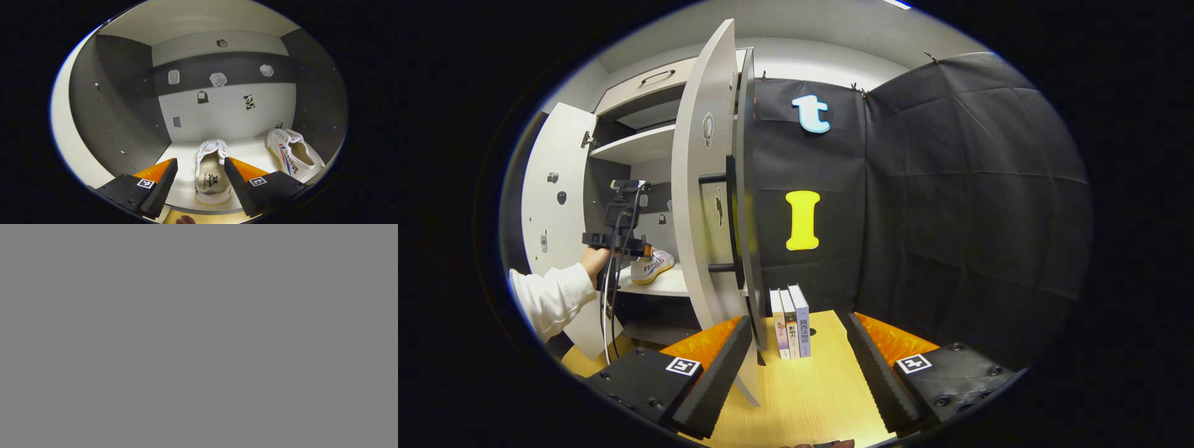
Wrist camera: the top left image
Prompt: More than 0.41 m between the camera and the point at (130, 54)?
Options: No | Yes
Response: No

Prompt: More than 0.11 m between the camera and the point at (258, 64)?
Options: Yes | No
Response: Yes

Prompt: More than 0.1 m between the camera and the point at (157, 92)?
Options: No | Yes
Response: Yes

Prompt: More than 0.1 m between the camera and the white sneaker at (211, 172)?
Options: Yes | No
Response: Yes

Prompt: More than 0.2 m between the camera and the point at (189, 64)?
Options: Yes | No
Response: Yes

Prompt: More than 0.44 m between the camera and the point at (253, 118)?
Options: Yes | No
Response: No

